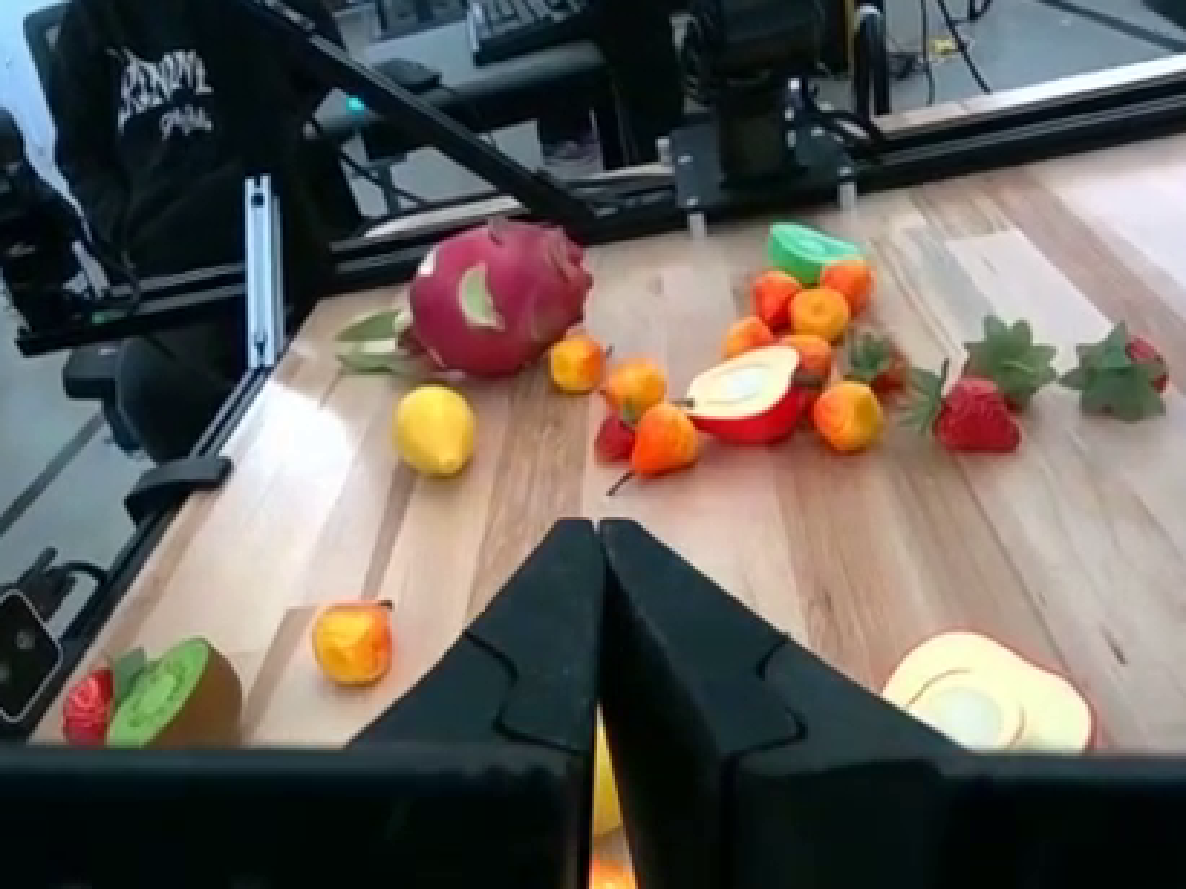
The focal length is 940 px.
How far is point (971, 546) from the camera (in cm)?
35.4
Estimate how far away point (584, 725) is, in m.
0.061
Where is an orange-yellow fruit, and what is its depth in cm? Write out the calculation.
Pixel: (849, 419)
Edge pixels: (831, 385), (864, 450)
Size in pixels = √((864 - 831)² + (450 - 385)²) = 73 px
True size ≈ 3.1 cm
Depth = focal length × true size / size in pixels = 940 × 3.1 / 73 = 39.9 cm
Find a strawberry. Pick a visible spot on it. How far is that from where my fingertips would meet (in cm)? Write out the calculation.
Where the fingertips would meet: at (600, 554), depth ≈ 10.9 cm
Strawberry: at (965, 417), depth ≈ 39.4 cm
Forward = object depth - fingertip depth = 39.4 - 10.9 = 28.5 cm
Right of the fingertips ≈ 18.2 cm
Down from the fingertips ≈ -0.9 cm
Distance = √(forward² + right² + down²) = √(28.5² + 18.2² + (-0.9)²) = 33.8 cm
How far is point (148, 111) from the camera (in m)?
1.253
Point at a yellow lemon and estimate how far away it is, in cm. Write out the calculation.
Pixel: (434, 419)
Edge pixels: (435, 385), (435, 474)
Size in pixels = 474 - 385 = 89 px
True size ≈ 4.6 cm
Depth = focal length × true size / size in pixels = 940 × 4.6 / 89 = 48.6 cm
